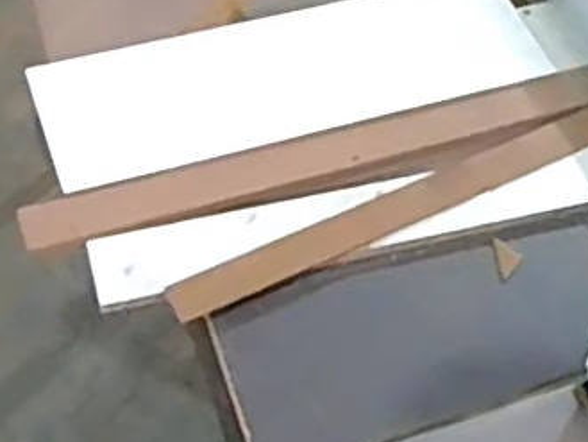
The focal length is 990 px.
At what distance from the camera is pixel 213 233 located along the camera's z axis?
2.781 feet

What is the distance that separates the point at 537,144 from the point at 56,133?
17.34 inches

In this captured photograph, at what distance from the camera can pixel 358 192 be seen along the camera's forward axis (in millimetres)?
882

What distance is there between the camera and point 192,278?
82.6cm

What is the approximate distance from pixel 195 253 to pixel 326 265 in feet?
0.364

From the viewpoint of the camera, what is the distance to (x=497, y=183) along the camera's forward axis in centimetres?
90.3

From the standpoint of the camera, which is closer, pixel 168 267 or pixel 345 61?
pixel 168 267

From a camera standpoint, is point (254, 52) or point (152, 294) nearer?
point (152, 294)

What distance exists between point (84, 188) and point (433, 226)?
30.5 centimetres

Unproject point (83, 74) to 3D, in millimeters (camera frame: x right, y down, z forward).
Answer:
(-198, -137, 921)

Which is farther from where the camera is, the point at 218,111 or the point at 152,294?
the point at 218,111

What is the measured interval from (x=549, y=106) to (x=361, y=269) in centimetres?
26.7

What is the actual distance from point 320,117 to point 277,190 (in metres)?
0.093

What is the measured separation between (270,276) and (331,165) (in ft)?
0.414

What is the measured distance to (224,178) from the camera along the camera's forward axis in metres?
0.882

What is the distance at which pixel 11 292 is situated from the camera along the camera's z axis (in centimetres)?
174.3

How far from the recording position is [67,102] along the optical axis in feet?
2.953

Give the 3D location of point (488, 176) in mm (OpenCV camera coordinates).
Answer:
(176, -41, 907)

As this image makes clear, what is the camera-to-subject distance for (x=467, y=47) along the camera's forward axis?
98.9 centimetres

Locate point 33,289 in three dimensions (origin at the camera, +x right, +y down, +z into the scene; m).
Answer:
(-0.464, 0.121, 1.750)

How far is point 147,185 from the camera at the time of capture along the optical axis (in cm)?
86.9
